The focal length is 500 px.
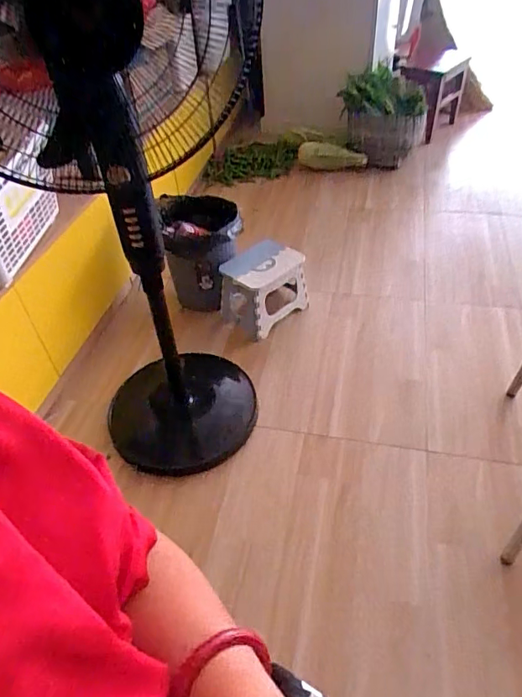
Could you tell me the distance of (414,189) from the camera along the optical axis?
1.838 metres

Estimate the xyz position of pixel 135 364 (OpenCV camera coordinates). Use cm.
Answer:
(-36.2, 4.5, 143.5)

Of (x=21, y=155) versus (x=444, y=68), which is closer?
(x=21, y=155)

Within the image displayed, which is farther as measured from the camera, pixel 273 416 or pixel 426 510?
pixel 273 416

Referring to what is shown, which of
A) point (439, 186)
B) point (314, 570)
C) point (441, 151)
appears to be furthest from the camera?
point (441, 151)

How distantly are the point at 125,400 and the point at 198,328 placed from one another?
30.7 centimetres

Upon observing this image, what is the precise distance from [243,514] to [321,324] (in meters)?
0.621

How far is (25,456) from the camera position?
0.251m

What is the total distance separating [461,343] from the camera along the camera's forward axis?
1356 millimetres

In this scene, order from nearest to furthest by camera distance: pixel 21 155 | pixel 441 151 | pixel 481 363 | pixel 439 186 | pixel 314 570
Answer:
pixel 21 155 < pixel 314 570 < pixel 481 363 < pixel 439 186 < pixel 441 151

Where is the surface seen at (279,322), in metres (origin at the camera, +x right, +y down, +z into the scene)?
(0.059, -0.080, 1.546)

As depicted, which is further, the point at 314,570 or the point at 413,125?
the point at 413,125

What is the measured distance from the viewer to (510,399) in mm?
1241

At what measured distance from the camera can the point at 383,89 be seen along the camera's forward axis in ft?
5.687

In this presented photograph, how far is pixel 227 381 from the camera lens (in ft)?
4.736

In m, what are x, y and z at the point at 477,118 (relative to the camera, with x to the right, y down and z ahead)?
(1.017, -1.081, 2.340)

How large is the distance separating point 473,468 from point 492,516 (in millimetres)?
118

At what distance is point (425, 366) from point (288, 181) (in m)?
1.019

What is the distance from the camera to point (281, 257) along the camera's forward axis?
4.650ft

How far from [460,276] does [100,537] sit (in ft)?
5.046

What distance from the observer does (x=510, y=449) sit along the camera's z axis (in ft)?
3.832

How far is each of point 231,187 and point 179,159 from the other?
4.218 feet

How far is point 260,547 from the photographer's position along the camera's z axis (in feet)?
3.677
